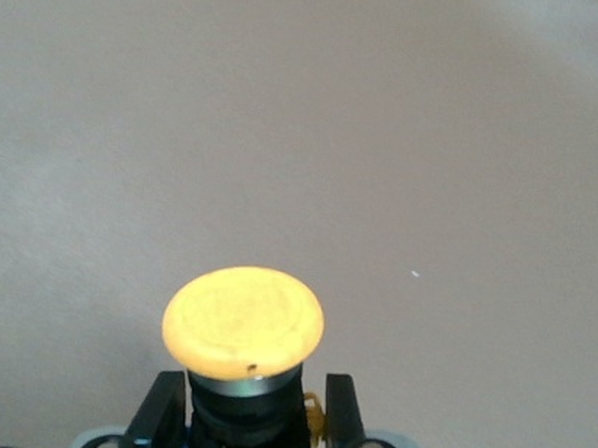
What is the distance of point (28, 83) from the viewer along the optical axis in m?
0.343

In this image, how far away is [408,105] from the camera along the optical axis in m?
0.352

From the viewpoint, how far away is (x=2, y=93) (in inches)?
13.34

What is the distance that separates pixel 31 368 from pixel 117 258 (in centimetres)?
6.7

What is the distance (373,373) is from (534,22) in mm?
270

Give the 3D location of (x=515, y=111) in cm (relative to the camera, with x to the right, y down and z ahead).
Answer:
(13.6, -7.1, 35.4)

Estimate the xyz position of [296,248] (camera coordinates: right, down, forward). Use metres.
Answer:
(-0.002, 0.013, 0.306)

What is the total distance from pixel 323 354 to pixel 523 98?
0.689 feet

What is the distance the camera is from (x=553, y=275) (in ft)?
1.005

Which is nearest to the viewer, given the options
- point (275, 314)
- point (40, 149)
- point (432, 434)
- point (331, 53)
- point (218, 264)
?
point (275, 314)

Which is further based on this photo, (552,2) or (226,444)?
(552,2)

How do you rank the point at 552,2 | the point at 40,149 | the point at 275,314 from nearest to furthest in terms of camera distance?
the point at 275,314, the point at 40,149, the point at 552,2

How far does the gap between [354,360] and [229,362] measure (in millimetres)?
170

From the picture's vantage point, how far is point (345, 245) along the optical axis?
30.8 cm

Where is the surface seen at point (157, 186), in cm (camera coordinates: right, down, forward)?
(-8.0, -2.1, 31.7)

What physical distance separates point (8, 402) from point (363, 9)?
0.319 meters

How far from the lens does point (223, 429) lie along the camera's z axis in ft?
0.452

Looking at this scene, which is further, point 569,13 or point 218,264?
point 569,13

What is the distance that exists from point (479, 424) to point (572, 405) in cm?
4.8

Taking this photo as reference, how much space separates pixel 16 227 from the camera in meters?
0.301

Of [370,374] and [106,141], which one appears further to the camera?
[106,141]

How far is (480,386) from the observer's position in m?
0.278

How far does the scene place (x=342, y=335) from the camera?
0.286 m
